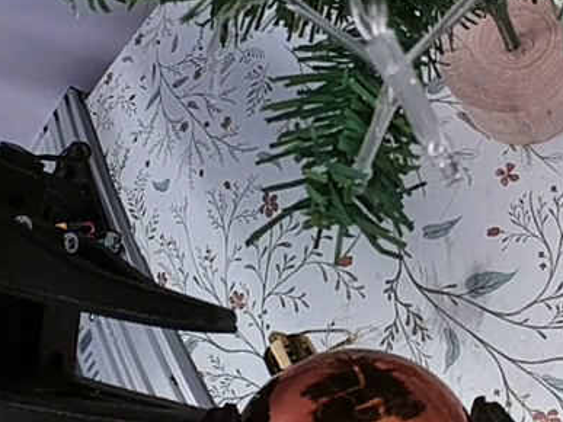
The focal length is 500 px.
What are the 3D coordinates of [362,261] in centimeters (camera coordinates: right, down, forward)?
(5.3, 3.3, 32.0)

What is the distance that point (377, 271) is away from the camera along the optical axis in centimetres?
31.2

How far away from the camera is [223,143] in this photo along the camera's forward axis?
1.405 feet

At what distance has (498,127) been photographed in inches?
10.17

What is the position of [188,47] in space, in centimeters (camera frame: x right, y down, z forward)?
(-10.2, -17.2, 50.5)

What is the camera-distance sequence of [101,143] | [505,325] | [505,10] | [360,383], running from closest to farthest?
[360,383] < [505,10] < [505,325] < [101,143]

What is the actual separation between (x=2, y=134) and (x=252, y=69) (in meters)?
0.454

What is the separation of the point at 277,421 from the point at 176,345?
346mm

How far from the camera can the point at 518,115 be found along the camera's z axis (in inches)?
9.27

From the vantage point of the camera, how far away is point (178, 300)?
10.9cm

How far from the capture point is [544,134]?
25.6 cm

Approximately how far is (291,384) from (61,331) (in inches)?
4.22

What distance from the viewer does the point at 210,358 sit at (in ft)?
1.239

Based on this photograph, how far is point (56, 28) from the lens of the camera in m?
0.588

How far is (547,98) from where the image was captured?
22.3 cm

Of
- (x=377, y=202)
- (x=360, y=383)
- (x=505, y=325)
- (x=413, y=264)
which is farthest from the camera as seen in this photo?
(x=413, y=264)

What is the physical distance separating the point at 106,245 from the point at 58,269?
0.384 metres

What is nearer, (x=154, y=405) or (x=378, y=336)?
(x=154, y=405)

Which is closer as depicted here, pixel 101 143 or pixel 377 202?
pixel 377 202

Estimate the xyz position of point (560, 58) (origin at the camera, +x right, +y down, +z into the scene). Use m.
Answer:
(0.145, -0.079, 0.222)

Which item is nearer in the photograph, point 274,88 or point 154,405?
point 154,405

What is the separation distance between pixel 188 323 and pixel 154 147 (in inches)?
15.95

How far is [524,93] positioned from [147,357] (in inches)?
14.37
